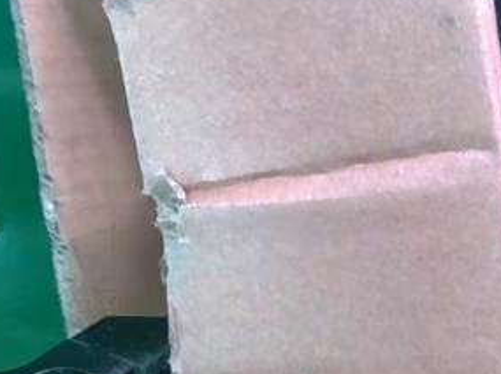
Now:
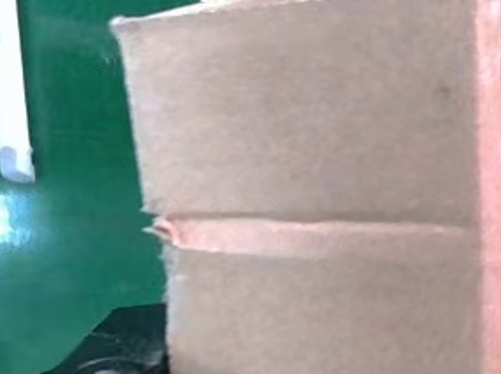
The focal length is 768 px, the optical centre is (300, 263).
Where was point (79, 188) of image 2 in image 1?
[33, 238]
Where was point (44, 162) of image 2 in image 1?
out of view
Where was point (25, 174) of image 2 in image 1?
out of view
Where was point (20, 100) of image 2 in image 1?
out of view
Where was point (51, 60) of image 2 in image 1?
out of view
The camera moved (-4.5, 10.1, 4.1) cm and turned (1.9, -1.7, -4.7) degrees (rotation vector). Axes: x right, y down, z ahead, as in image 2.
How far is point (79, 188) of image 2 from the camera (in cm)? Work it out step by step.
Same point in image 1: (33, 238)
Lens distortion: small
With the camera's turn undone = (33, 238) rotated by (-1.9, 1.7, 4.7) degrees = (60, 243)
Shift in y = 243 − 188 = 55 px
Pixels from centre = 243 − 263 = -20 px
Depth = (focal length × move down − pixels from centre × move ahead) ÷ shift = (768 × 10.1 − (-20) × 4.1) ÷ 55 = (7756.8 − (-82)) ÷ 55 = 7838.8 ÷ 55 = 142.5 cm
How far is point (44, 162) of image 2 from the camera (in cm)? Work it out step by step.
Same point in image 1: out of view, so can't triangulate
Depth ≈ 142.1 cm
